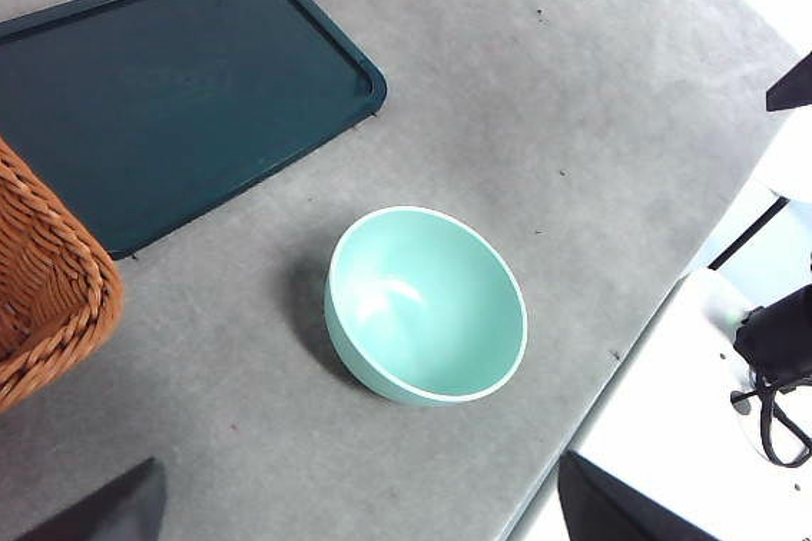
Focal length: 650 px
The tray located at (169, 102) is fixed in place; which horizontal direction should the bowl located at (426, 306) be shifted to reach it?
Left.
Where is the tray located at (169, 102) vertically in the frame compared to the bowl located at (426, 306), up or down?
Up.
